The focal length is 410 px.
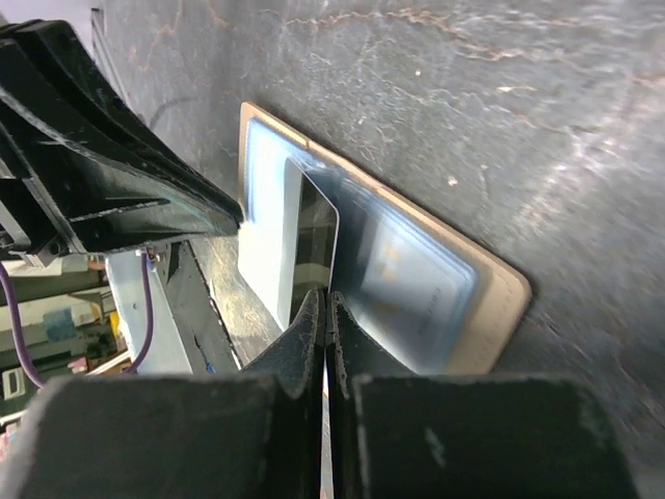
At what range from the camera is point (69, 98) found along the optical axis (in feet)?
0.60

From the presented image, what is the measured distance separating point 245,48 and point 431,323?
16.6 centimetres

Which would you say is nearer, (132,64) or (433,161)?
(433,161)

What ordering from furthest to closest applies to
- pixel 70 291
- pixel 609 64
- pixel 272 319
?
pixel 70 291 → pixel 272 319 → pixel 609 64

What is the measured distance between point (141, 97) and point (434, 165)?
376 millimetres

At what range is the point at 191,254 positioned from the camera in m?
0.34

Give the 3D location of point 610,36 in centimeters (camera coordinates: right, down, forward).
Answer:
(5.5, -4.2, 8.0)

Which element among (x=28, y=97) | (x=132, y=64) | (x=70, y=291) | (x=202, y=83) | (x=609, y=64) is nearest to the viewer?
(x=609, y=64)

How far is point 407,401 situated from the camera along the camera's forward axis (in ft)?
0.11

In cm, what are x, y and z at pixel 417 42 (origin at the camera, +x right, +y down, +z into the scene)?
(2.5, -6.1, 11.8)

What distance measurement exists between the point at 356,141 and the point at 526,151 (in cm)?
6.4

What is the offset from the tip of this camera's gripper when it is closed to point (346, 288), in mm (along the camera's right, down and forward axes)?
(8, -3, 10)

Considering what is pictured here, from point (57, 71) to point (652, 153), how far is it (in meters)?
0.22

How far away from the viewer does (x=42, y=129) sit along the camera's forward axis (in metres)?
0.17

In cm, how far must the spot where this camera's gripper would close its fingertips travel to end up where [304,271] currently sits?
2.4

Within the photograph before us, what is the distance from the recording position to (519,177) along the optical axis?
100mm

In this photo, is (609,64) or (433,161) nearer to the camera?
(609,64)

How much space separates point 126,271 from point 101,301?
18.020 feet

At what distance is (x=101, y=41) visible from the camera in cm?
52.5

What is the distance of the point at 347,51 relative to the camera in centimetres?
14.3

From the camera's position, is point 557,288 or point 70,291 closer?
point 557,288

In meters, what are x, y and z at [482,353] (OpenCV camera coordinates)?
(0.043, 0.029, 0.116)

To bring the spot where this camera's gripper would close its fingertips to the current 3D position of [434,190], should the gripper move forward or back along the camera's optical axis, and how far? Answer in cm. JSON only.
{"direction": "back", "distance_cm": 2.7}

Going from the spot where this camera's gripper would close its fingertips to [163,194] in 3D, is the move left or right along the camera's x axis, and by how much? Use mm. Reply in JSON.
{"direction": "left", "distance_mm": 79}

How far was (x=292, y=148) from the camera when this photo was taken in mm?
171

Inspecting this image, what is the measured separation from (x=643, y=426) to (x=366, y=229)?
0.09 metres

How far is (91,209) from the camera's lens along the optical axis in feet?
0.65
